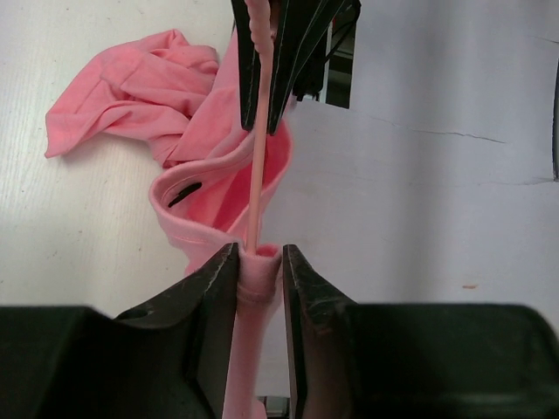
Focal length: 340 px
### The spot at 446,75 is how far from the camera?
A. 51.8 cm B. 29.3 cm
A

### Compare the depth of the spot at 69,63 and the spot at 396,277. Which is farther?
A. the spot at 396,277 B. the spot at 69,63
A

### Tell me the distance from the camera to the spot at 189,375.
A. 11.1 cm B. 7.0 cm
B

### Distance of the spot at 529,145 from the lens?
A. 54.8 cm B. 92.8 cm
A

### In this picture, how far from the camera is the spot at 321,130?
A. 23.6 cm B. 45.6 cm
B

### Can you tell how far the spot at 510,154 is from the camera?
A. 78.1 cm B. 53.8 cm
B

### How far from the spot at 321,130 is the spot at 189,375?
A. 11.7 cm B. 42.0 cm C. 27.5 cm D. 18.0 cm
B

